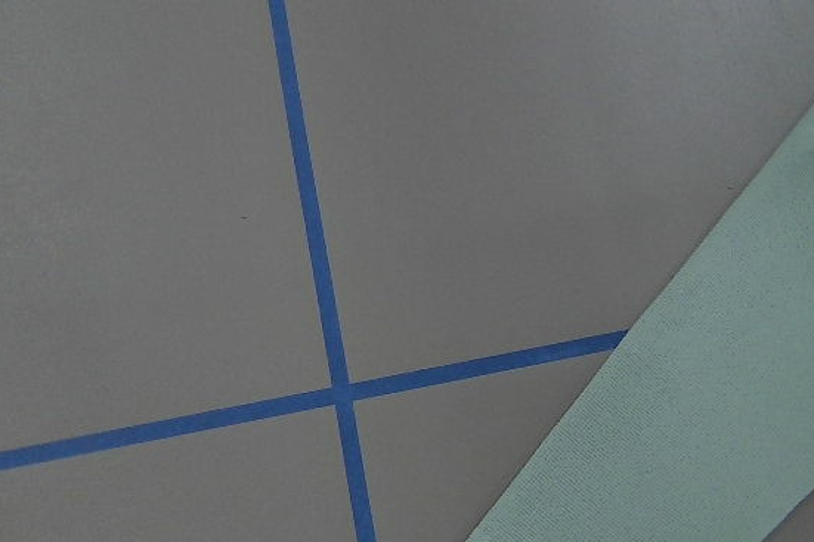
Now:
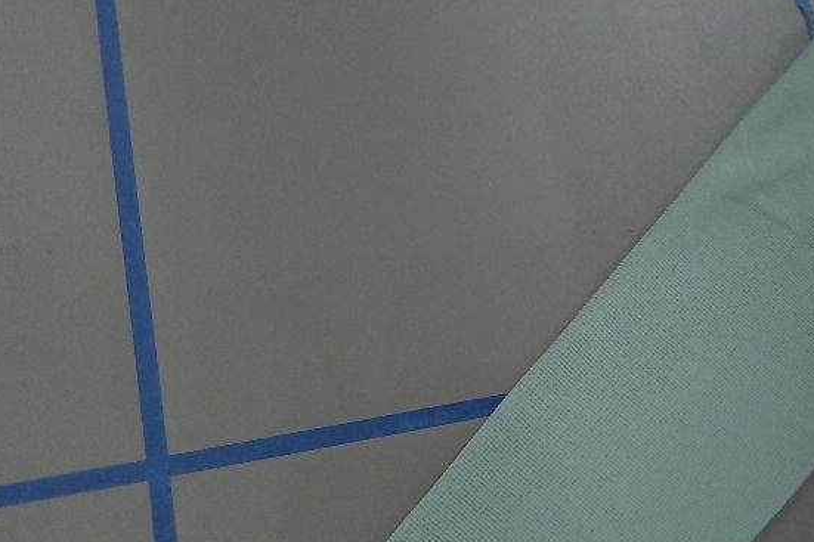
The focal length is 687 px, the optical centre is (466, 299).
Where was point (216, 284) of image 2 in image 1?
[381, 241]
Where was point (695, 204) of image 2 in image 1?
[787, 163]
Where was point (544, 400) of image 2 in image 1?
[662, 335]
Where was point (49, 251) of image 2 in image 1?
[245, 217]
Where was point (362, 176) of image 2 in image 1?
[497, 147]
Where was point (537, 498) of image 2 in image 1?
[659, 417]
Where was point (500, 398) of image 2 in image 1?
[622, 333]
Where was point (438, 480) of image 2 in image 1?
[574, 403]
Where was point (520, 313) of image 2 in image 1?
[638, 261]
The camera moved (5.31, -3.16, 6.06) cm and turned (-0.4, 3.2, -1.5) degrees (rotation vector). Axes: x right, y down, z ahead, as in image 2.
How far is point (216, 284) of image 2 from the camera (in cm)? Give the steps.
In image 1: (381, 241)
Lens distortion: small
Without the rotation = (381, 241) rotated by (0.4, -3.2, 1.5) degrees = (343, 233)
Shift in x = 343 - 216 = 127 px
Pixels from centre = 343 - 466 = -123 px
Depth = (focal length · move right - pixels from centre · move ahead) / shift = (687 · 5.31 - (-123) · 6.06) / 127 = (3647.97 - (-745.38)) / 127 = 4393.35 / 127 = 34.6 cm
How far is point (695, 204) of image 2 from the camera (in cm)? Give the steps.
In image 1: (787, 163)
Lens distortion: small
Without the rotation = (787, 163) rotated by (0.4, -3.2, 1.5) degrees = (745, 169)
Shift in x = 745 - 695 = 50 px
Pixels from centre = 745 - 466 = 279 px
Depth = (focal length · move right - pixels from centre · move ahead) / shift = (687 · 5.31 - 279 · 6.06) / 50 = (3647.97 - 1690.74) / 50 = 1957.23 / 50 = 39.1 cm
